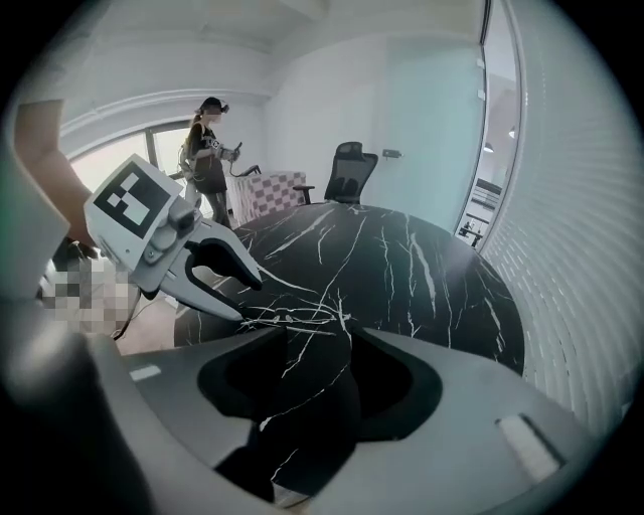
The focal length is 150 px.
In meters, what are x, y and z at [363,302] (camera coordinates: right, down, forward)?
(0.069, 0.078, 0.236)

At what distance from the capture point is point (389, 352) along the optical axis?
0.060m

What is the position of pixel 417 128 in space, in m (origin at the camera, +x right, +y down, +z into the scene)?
(0.905, -1.194, 1.043)

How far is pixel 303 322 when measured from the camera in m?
0.206

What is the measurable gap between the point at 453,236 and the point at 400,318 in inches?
17.60

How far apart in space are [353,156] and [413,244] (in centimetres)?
129.2

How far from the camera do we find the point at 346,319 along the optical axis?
21.0 centimetres

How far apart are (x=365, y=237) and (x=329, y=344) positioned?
0.305 meters

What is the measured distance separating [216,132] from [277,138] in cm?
105.1

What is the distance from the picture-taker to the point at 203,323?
19.0 cm

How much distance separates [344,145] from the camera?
51.68 inches

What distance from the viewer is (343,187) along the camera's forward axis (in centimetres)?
146.9

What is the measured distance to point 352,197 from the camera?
1191 mm

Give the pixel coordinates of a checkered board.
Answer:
(272, 191)

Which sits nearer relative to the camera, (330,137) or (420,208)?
(420,208)

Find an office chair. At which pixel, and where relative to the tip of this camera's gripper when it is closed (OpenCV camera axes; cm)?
(348, 170), offset (28.1, -89.4, 128.8)

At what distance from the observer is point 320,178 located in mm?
2012

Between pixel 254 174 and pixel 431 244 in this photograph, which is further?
pixel 254 174

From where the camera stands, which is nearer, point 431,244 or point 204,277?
point 204,277

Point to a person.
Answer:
(212, 160)
